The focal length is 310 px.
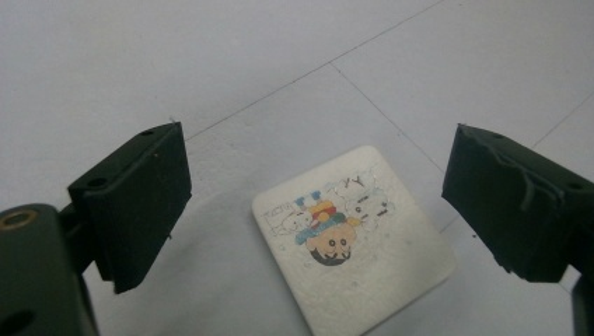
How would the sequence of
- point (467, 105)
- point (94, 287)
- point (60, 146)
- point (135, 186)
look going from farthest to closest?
point (467, 105) → point (60, 146) → point (94, 287) → point (135, 186)

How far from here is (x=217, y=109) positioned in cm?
13.9

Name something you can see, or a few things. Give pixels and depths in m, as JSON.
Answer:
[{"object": "small white cartoon card", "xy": [353, 237], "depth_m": 0.112}]

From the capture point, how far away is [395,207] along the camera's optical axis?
0.387 feet

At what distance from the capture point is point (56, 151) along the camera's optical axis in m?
0.127

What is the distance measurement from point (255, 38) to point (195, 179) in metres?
0.085

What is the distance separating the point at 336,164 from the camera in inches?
4.94

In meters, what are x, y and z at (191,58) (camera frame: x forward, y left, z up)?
(0.152, 0.053, 0.055)

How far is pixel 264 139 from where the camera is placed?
13.4cm

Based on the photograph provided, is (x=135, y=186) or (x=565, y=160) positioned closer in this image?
(x=135, y=186)

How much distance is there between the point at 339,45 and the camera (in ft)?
0.530

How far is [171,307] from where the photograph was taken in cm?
10.3

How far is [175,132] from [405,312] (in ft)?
0.312

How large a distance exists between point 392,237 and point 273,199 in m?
0.047

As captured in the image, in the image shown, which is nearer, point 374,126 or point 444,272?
point 444,272

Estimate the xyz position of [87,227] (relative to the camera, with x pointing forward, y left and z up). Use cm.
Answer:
(5.8, 4.0, -1.1)

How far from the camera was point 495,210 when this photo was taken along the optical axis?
66 mm

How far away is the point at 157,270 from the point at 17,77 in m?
0.119
